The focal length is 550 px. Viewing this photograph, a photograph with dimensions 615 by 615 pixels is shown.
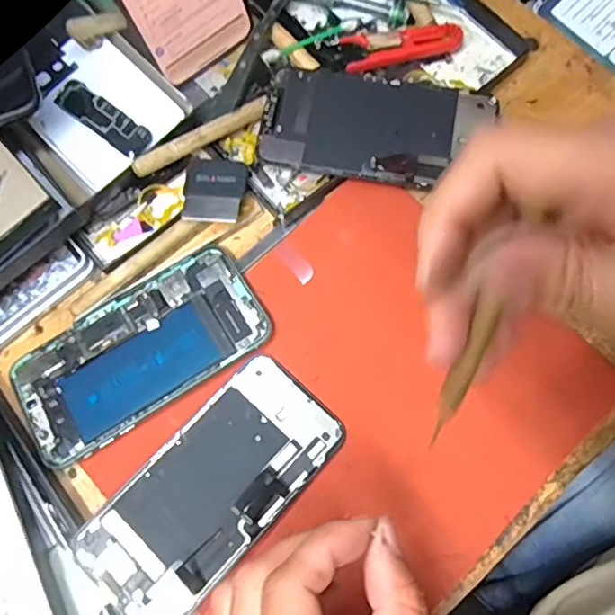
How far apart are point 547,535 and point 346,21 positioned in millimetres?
416

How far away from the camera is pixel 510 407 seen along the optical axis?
31.0cm

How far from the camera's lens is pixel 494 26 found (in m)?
0.375

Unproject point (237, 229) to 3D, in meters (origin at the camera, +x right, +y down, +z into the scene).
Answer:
(-0.045, -0.050, 0.358)

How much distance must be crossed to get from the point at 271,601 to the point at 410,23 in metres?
0.373

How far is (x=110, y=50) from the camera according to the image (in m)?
0.362

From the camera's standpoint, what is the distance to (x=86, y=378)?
32.7 centimetres

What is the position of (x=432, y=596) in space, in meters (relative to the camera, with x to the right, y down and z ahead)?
(0.064, 0.148, 0.285)

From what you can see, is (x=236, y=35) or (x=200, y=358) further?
(x=236, y=35)

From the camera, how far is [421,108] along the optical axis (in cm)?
35.1

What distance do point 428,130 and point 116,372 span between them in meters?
0.240

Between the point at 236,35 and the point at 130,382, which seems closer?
the point at 130,382

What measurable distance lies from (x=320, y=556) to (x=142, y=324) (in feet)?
0.610

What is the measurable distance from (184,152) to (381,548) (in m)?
0.249

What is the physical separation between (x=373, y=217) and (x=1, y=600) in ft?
0.961

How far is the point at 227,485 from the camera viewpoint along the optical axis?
11.86 inches

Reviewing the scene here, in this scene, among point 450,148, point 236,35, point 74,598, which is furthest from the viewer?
point 236,35

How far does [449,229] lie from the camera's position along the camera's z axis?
158 millimetres

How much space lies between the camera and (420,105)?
0.352m

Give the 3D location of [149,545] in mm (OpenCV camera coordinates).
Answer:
(-83, 126, 293)

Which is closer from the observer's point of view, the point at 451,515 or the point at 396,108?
the point at 451,515

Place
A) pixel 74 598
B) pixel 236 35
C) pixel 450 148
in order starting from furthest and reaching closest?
pixel 236 35
pixel 450 148
pixel 74 598

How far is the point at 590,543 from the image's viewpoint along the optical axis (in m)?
0.421
